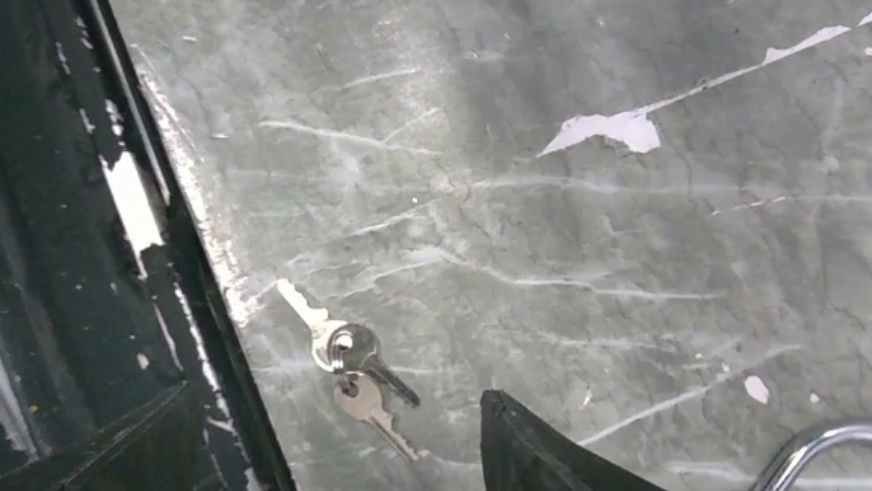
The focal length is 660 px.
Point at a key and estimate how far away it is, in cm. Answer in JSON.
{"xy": [361, 401], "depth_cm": 19.5}
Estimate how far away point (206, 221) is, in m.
0.20
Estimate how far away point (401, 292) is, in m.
0.19
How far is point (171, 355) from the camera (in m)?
0.20
